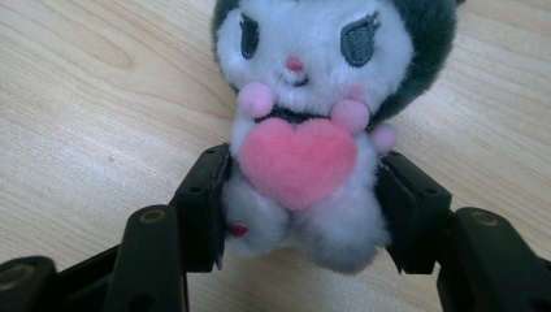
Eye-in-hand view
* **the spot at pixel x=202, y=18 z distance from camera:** 12 centimetres
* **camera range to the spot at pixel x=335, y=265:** 8 centimetres
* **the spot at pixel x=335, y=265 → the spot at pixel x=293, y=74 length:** 5 centimetres
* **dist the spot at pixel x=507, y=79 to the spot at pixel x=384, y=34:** 9 centimetres
